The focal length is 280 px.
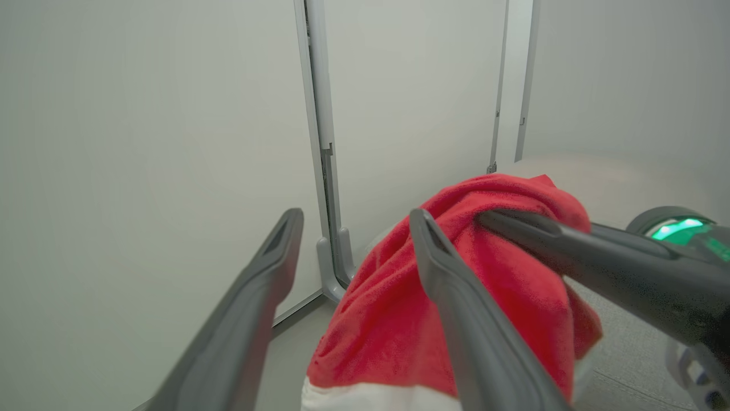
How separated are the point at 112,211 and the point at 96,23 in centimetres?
29.0

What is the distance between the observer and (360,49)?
73.8cm

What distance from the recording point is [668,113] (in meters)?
0.907

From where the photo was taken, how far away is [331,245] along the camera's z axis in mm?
855

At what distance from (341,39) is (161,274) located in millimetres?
659

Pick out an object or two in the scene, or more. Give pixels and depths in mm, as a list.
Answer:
- cloth [376,331]: 117 mm

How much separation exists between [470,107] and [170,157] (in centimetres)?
114.1

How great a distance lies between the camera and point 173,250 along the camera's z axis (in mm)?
531

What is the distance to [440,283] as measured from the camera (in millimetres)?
74

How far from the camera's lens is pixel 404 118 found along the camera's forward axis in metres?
0.932

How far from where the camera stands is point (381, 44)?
784 mm

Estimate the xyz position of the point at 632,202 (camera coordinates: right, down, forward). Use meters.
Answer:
(0.582, 0.011, 0.589)

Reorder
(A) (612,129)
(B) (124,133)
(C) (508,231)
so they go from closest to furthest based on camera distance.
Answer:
(C) (508,231) → (B) (124,133) → (A) (612,129)

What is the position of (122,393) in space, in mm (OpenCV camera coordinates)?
(-476, 385, 514)

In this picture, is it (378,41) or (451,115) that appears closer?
(378,41)

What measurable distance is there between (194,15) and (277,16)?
0.165 m

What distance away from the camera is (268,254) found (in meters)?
0.082

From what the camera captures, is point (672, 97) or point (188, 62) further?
point (672, 97)
